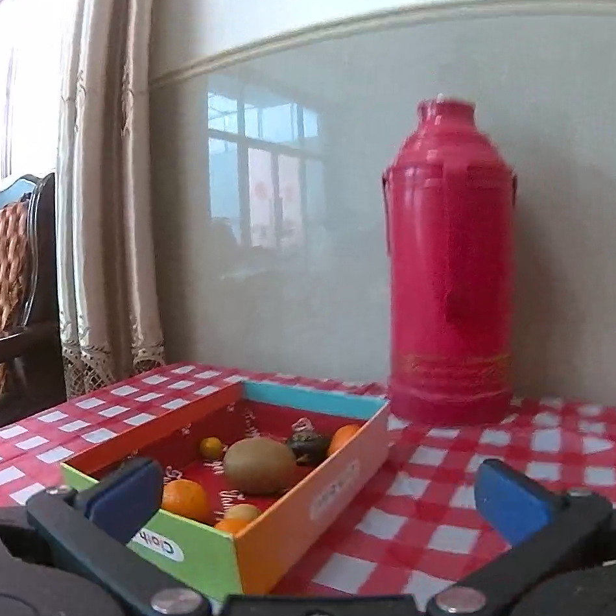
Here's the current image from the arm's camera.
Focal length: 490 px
| gripper opening for the kiwi at pixel (259, 465) | 5.8 cm |
| range to the fruit box at pixel (208, 559) | 24.7 cm |
| farther from viewpoint the small yellow fruit at pixel (211, 445) vs the kiwi at pixel (259, 465) | The small yellow fruit |
